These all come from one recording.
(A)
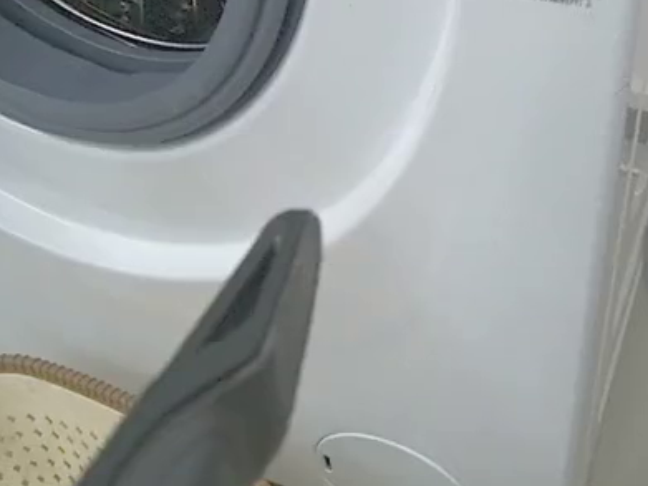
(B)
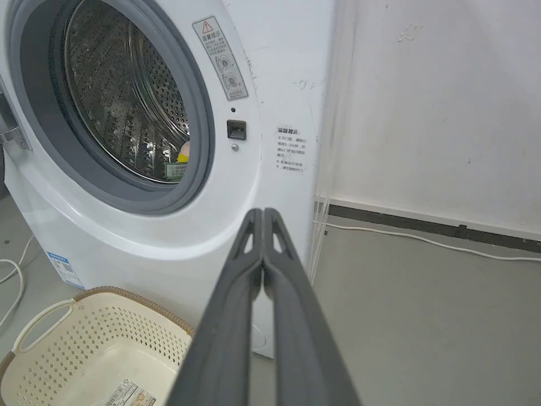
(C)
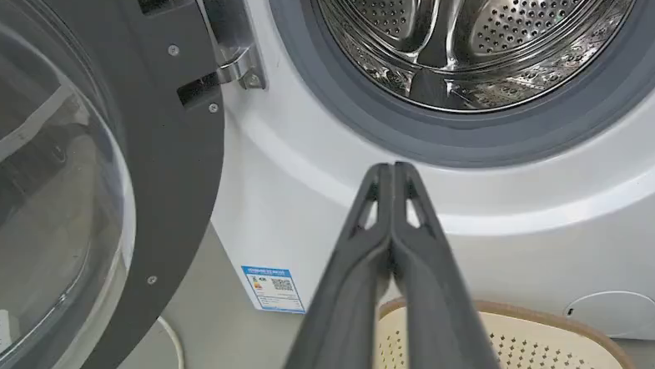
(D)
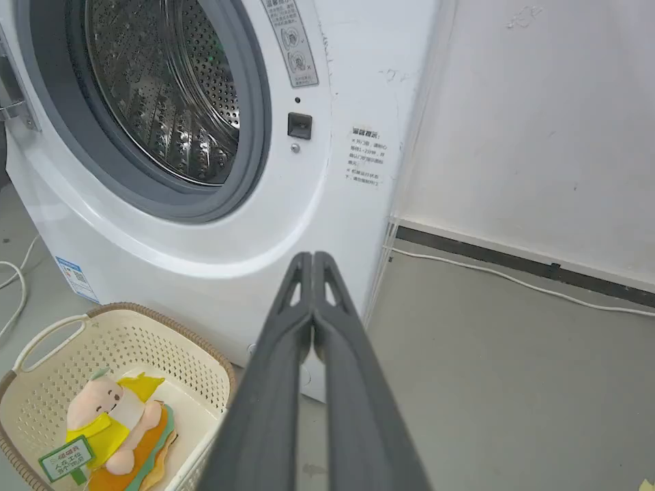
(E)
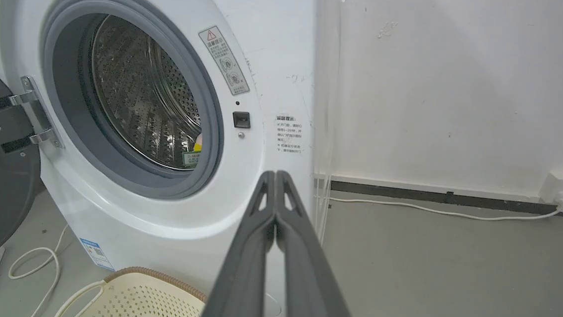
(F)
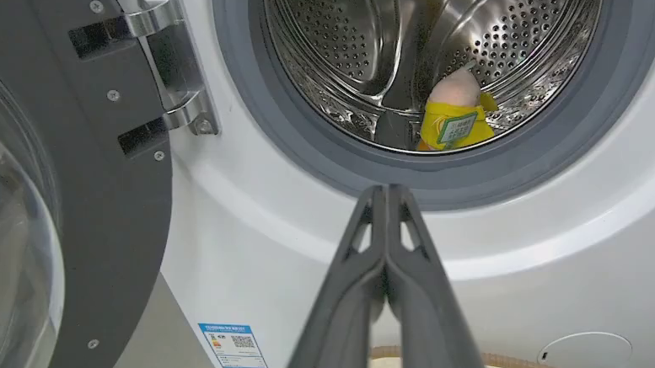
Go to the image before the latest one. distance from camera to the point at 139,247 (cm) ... 50.7
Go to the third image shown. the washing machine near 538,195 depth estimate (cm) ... 40.4
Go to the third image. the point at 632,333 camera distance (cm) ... 49.1
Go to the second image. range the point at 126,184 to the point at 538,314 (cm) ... 95.5
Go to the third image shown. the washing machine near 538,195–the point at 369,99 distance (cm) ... 20.6
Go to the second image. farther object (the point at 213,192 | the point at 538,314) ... point at 538,314
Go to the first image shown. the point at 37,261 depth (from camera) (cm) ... 54.8
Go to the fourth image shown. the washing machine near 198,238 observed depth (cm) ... 45.9
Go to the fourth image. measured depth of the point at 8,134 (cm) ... 46.6
